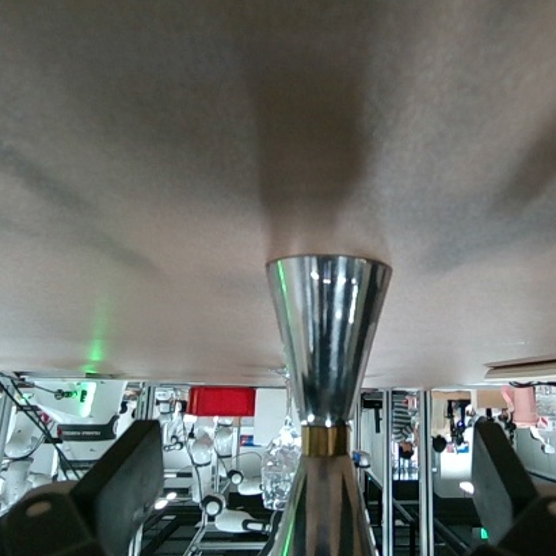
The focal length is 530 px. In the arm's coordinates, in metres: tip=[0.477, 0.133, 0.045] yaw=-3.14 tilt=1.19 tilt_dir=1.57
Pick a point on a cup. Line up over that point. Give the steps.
Cup: pixel (327, 316)
Spot straight below the gripper: (319, 278)
Offset right in the image ≈ 0.004 m
Offset up in the image ≈ 0.022 m (measured in the arm's xy plane; from this camera angle, the point appears below the landing spot)
Image right, in the arm's axes = (cos(yaw), sin(yaw)) = (cos(-3.14), sin(-3.14)) = (-1.000, -0.002)
Image up, in the arm's axes = (-sin(yaw), cos(yaw)) = (0.002, -1.000)
Move = offset right · image right + offset up · image up = 0.004 · (-1.000, -0.002) + 0.022 · (0.002, -1.000) = (-0.004, -0.022) m
New position = tip + move = (0.477, 0.133) + (-0.004, -0.022) = (0.473, 0.111) m
Length of the move = √((-0.004)² + (-0.022)²) = 0.022 m
Lined up before moving (within 0.02 m)? 0.022 ≥ 0.02, so no
